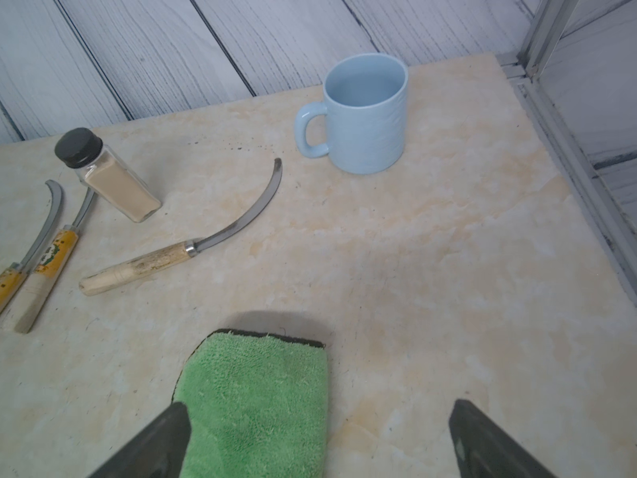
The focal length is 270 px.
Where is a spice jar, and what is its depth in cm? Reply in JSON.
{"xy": [109, 178], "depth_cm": 29.7}
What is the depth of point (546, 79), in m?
0.375
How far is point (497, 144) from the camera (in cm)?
31.8
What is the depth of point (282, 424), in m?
0.204
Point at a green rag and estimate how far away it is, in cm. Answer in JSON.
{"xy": [259, 398], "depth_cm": 21.2}
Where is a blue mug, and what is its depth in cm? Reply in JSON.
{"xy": [362, 116], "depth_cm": 26.6}
